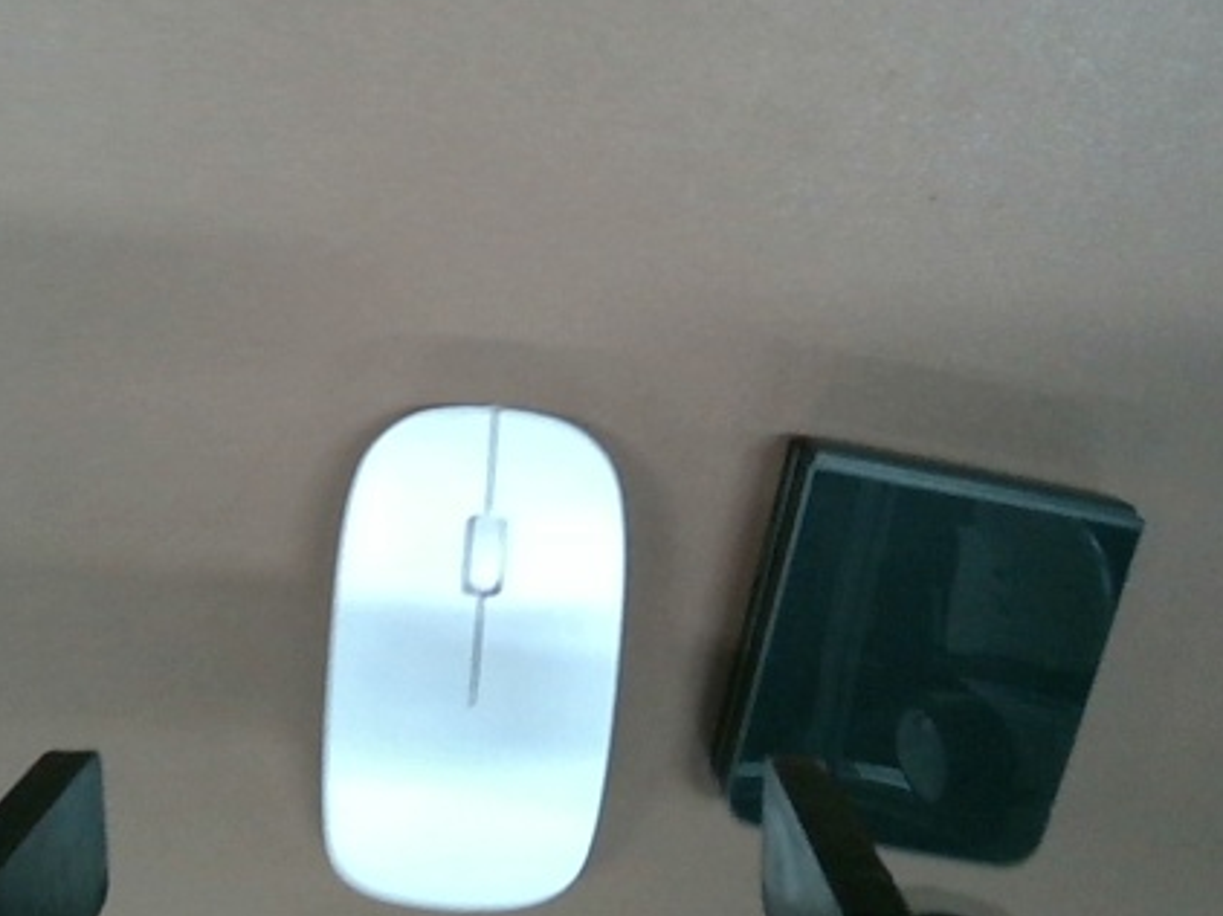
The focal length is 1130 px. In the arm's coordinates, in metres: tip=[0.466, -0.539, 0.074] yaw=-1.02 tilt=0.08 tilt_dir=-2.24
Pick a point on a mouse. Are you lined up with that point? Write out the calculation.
Mouse: pixel (473, 659)
Spot straight below the gripper: (443, 669)
Offset right in the picture ≈ 0.006 m
Offset up in the picture ≈ 0.001 m
Picture right, in the arm's axes = (cos(yaw), sin(yaw)) = (cos(-1.02), sin(-1.02)) = (0.523, -0.852)
Picture up, in the arm's axes = (-sin(yaw), cos(yaw)) = (0.852, 0.523)
Move = offset right × picture right + offset up × picture up = 0.006 × (0.523, -0.852) + 0.001 × (0.852, 0.523) = (0.004, -0.005) m
Goal = tip + move = (0.466, -0.539) + (0.004, -0.005) = (0.470, -0.544) m
Distance to move = √(0.004² + (-0.005)²) = 0.006 m
Lined up (within 0.02 m)? 0.006 < 0.02, so yes
